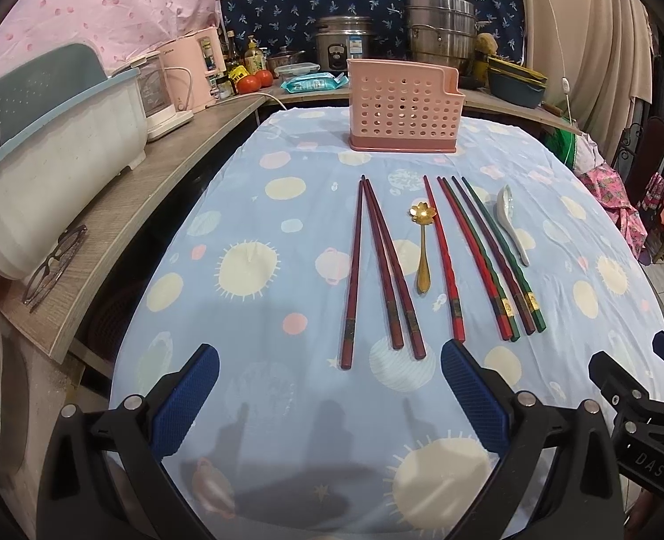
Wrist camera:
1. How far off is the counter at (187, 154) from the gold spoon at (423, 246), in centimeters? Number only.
37.2
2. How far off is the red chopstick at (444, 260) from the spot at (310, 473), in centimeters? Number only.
21.1
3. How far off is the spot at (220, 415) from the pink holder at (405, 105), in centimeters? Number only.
43.5
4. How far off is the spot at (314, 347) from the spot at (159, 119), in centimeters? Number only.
64.0
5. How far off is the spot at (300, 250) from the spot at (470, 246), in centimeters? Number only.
17.4
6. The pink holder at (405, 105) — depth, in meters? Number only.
0.341
